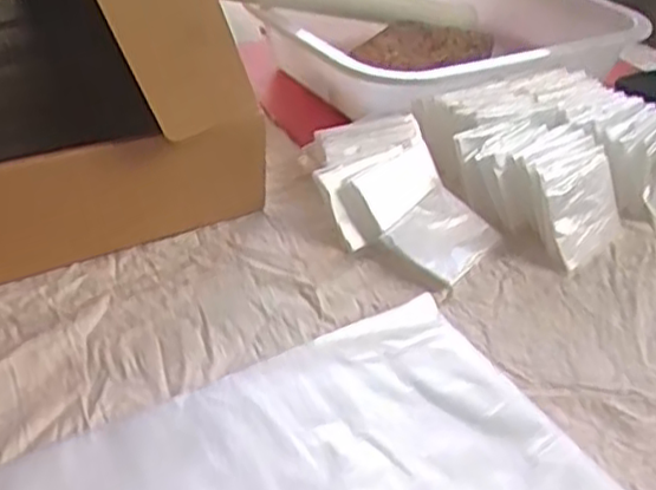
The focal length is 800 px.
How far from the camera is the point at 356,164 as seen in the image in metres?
0.623

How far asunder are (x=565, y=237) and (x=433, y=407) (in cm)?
20.1

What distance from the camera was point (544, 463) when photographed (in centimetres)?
43.8

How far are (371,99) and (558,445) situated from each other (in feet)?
1.226

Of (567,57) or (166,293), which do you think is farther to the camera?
(567,57)

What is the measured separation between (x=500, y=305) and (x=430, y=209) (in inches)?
3.77

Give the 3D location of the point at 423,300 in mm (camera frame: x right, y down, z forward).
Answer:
(64, 37, 532)

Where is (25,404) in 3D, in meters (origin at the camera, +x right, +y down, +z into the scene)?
(-0.172, 0.091, 0.461)

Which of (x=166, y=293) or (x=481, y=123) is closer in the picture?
(x=166, y=293)

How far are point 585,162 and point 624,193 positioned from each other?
0.203 ft

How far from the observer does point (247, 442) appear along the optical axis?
439 mm

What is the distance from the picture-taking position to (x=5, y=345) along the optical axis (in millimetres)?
495

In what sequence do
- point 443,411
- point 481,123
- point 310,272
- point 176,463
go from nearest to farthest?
point 176,463
point 443,411
point 310,272
point 481,123

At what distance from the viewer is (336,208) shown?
24.13 inches

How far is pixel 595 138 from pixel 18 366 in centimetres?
46.6

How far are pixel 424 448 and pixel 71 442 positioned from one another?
193 mm

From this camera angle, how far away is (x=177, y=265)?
56.8 cm

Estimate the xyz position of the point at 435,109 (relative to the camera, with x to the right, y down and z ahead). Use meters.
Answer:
(0.093, -0.117, 0.687)

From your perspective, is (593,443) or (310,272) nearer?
(593,443)

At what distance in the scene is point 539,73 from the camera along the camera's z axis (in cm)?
74.6

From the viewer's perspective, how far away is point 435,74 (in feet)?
2.289

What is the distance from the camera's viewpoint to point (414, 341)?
1.660 ft

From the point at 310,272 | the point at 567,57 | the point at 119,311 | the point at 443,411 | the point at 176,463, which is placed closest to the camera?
the point at 176,463
